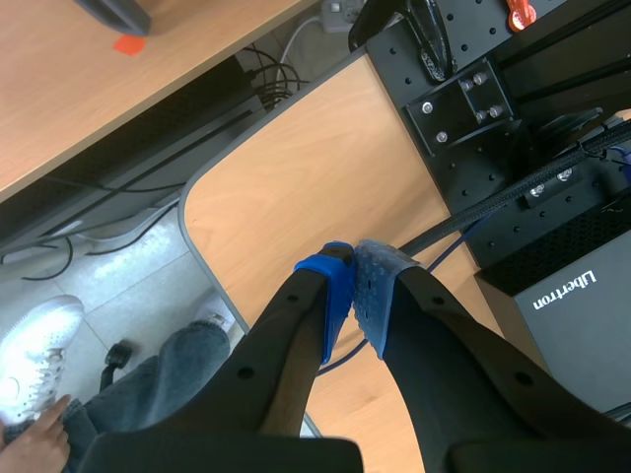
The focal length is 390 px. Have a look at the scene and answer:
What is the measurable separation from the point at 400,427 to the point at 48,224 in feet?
1.86

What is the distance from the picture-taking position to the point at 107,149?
1.707 feet

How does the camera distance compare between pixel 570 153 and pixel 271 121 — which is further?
pixel 271 121

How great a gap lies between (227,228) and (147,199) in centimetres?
53.5

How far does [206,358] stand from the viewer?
38.96 inches

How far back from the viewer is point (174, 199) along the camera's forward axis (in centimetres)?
106.2

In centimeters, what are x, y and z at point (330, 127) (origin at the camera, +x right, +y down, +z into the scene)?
(1.2, -11.1, 36.8)

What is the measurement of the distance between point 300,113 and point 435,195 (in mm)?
154

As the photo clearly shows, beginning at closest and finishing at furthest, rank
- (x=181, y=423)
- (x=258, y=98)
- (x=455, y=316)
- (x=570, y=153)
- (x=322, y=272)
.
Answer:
(x=181, y=423) < (x=455, y=316) < (x=322, y=272) < (x=570, y=153) < (x=258, y=98)

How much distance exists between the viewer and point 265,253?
0.39 metres

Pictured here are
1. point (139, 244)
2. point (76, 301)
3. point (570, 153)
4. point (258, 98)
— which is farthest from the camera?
point (139, 244)

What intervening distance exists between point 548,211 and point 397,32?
0.750ft

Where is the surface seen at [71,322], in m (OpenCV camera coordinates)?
(-0.412, 0.131, 0.639)

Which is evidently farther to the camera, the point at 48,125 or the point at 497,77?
the point at 48,125

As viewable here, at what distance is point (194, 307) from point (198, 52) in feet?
2.92

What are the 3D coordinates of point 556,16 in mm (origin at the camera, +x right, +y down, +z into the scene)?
(142, -136, 229)

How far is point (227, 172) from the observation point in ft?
1.22

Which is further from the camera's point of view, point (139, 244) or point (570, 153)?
point (139, 244)

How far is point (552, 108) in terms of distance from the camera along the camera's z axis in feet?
0.89

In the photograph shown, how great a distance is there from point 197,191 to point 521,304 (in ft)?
1.01

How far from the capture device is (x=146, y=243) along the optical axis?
3.566 ft

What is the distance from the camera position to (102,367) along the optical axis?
1.15m

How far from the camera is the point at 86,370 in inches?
45.15
